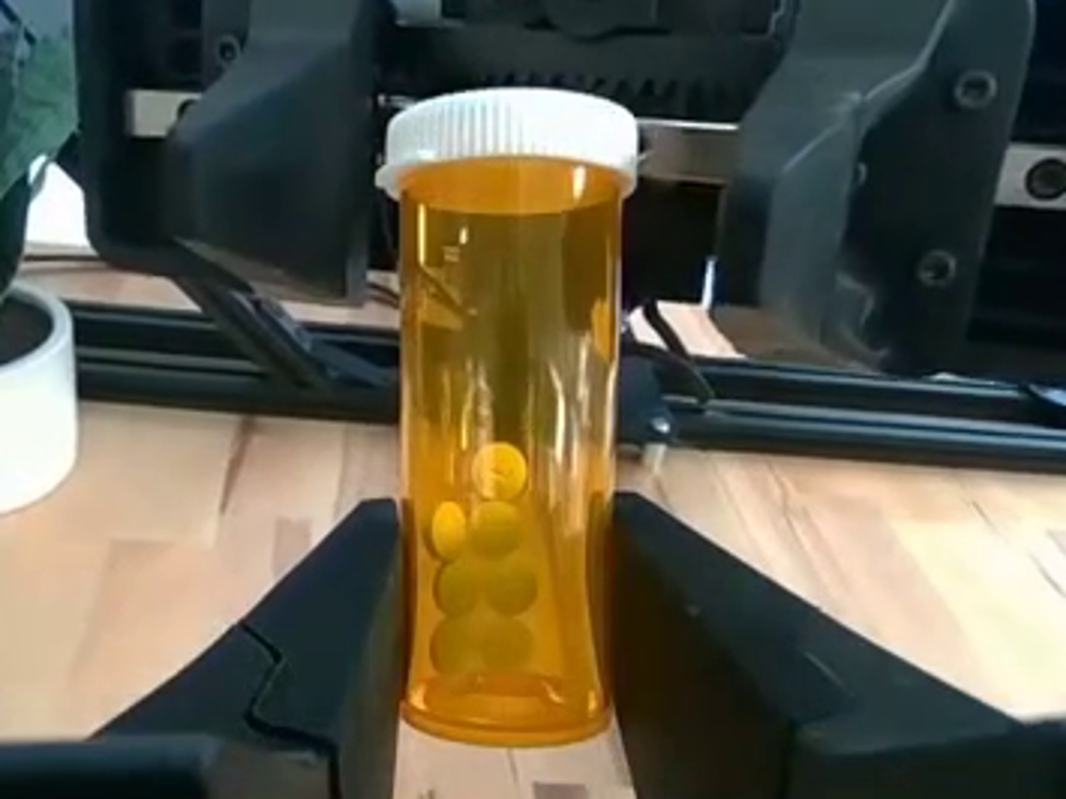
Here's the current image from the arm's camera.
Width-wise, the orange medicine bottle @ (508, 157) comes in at 2.1 centimetres.
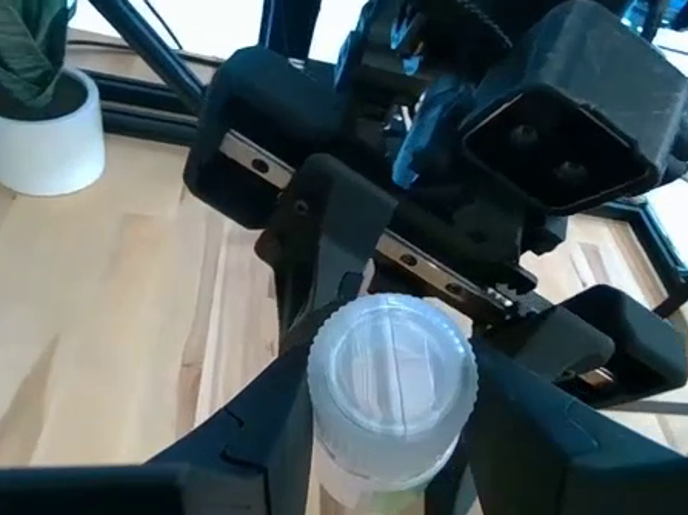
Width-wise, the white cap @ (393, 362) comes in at 3.1 centimetres.
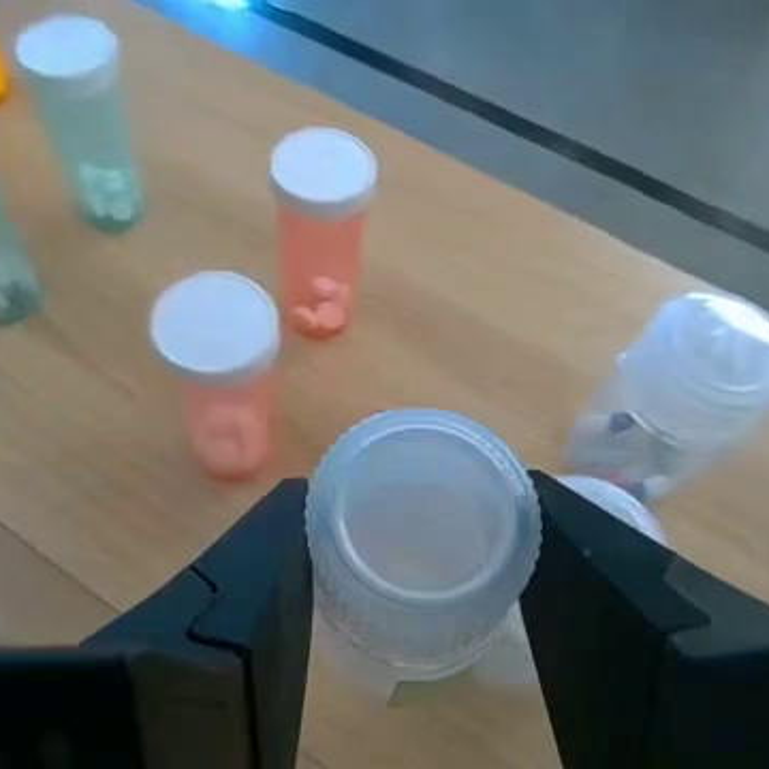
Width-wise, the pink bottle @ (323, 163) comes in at 2.2 centimetres.
